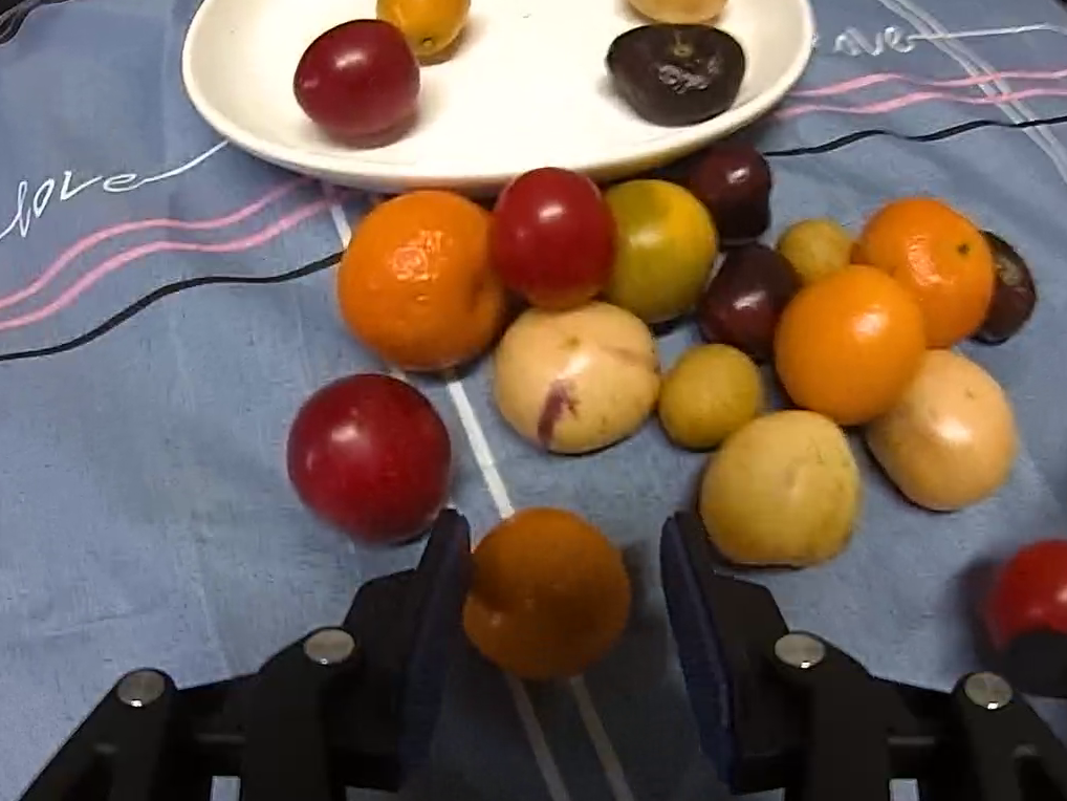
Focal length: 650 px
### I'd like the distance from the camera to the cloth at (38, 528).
0.136 m or so.

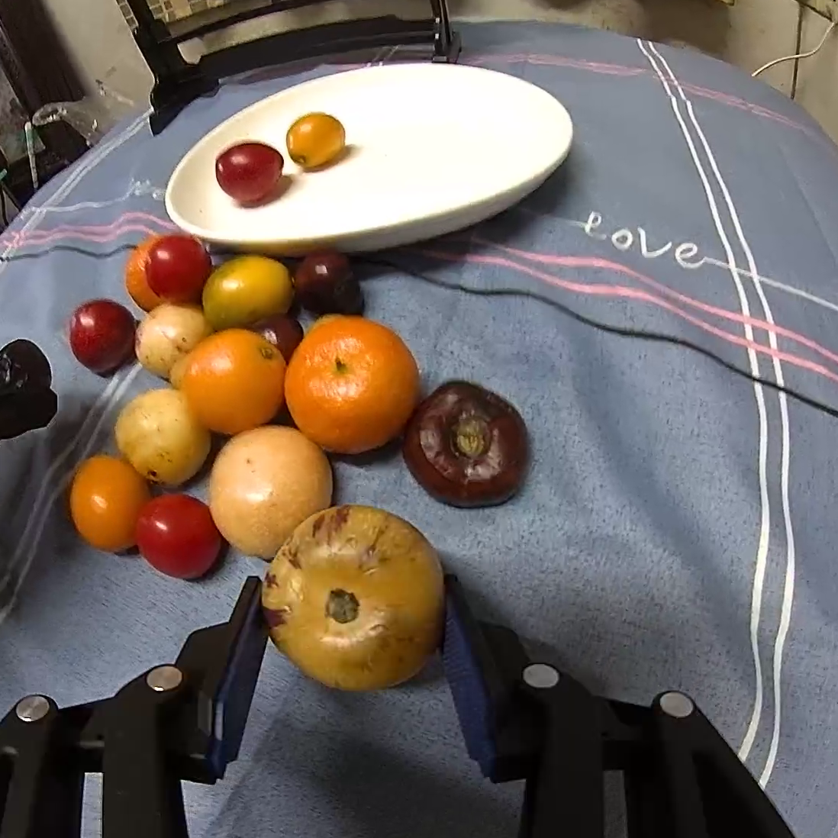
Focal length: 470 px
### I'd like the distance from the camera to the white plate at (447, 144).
0.241 m or so.

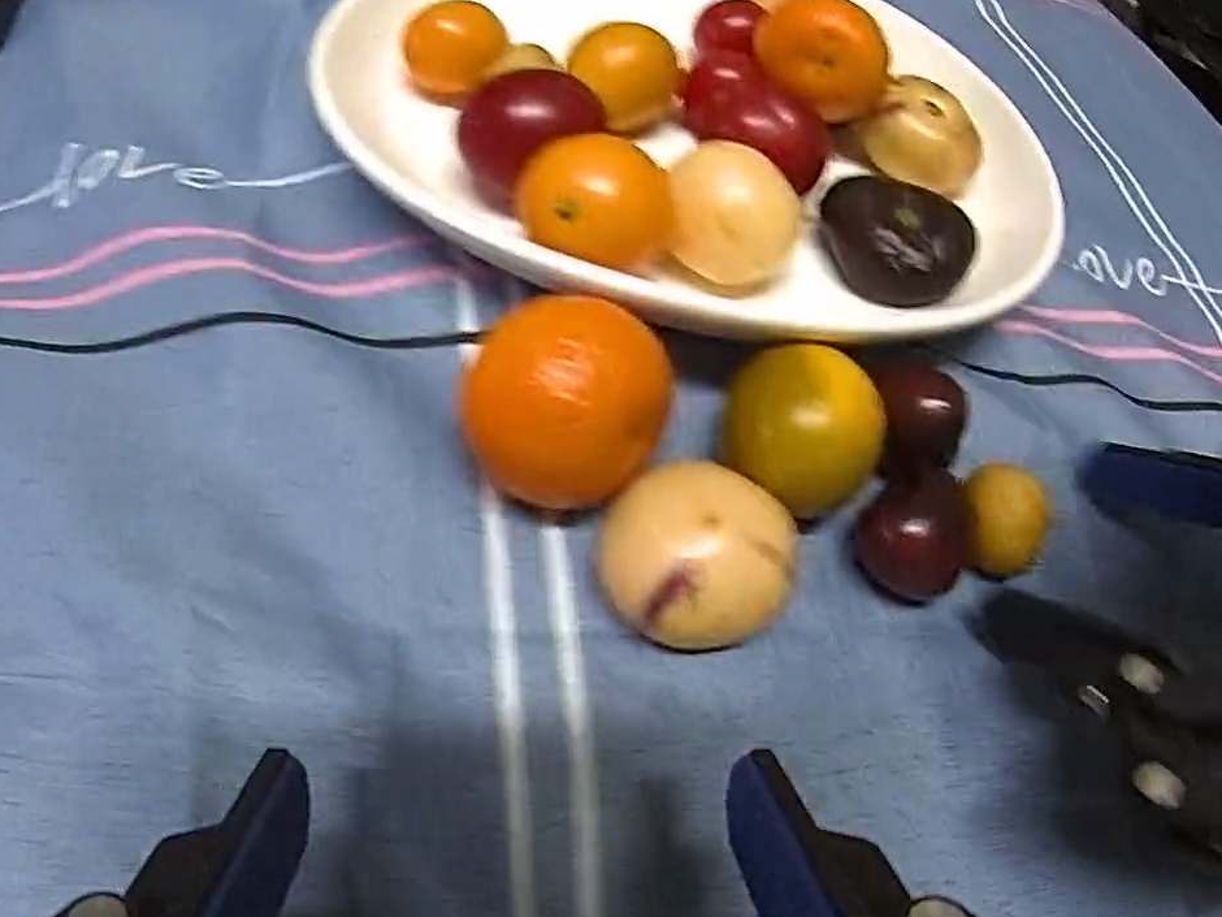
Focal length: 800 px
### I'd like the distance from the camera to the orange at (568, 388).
0.151 m or so.

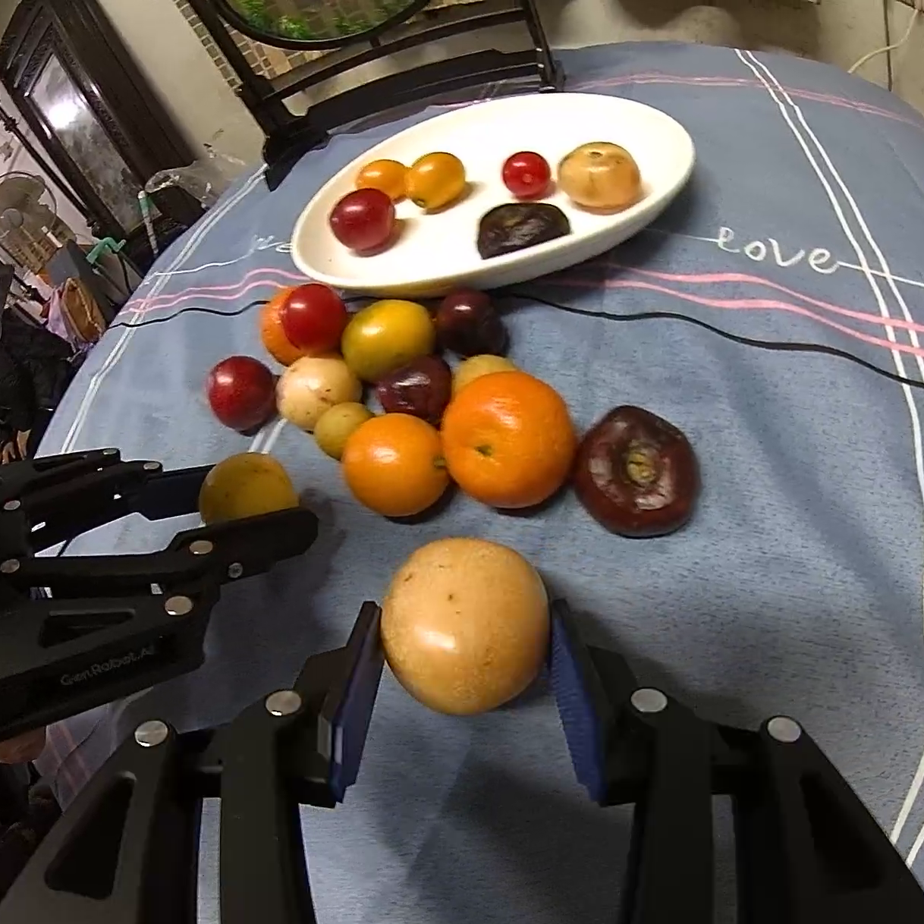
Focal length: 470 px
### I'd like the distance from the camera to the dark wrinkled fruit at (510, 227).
0.189 m or so.

